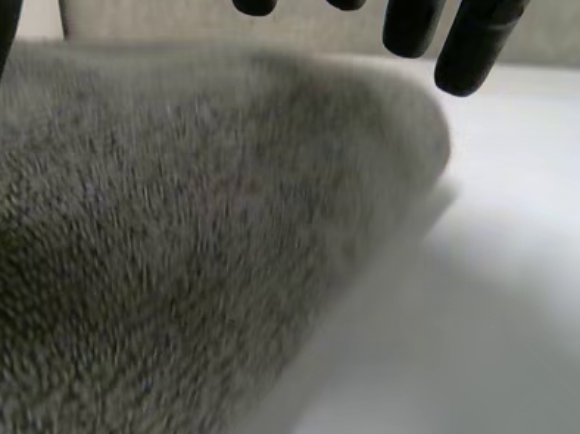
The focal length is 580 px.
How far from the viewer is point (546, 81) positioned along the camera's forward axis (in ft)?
1.75

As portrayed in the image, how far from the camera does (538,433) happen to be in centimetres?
23.2

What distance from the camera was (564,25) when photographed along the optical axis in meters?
0.57

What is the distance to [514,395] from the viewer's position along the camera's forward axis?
247mm

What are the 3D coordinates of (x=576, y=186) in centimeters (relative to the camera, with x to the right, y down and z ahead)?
(17.3, -1.9, 37.1)

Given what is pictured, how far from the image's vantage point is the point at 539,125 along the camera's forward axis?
44.2 centimetres

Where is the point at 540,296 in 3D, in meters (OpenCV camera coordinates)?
(0.121, 0.039, 0.294)

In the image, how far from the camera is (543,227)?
0.34m

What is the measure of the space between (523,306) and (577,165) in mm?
146

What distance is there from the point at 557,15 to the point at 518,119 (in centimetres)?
18.4

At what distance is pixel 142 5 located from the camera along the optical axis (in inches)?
32.68

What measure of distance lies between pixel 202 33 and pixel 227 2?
61 mm

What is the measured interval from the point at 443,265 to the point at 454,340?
5.4 centimetres

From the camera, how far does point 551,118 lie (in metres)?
0.45

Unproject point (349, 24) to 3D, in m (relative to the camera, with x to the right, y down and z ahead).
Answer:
(0.067, -0.222, 0.679)

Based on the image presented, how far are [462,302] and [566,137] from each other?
0.635 feet

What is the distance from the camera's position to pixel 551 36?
58.0cm
